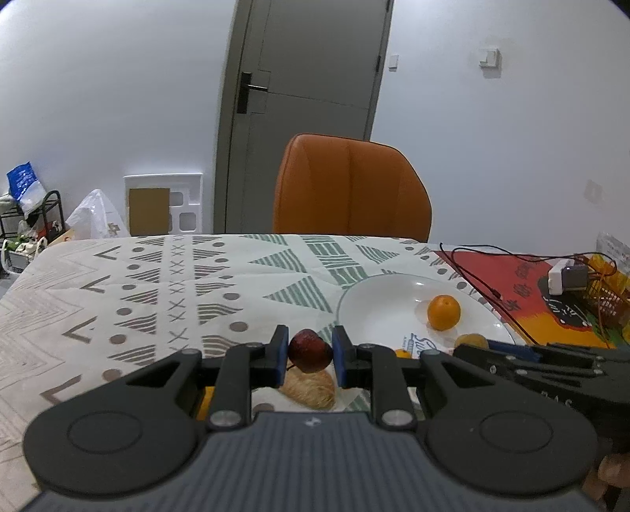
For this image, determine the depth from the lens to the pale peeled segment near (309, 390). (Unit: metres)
approximately 0.221 m
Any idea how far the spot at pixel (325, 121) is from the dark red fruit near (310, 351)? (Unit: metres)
approximately 1.652 m
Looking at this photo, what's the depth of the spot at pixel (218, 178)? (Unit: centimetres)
approximately 153.0 cm
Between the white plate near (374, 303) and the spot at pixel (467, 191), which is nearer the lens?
the white plate near (374, 303)
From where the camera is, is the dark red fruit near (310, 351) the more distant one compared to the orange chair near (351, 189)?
no
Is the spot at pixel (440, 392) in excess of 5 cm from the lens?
yes
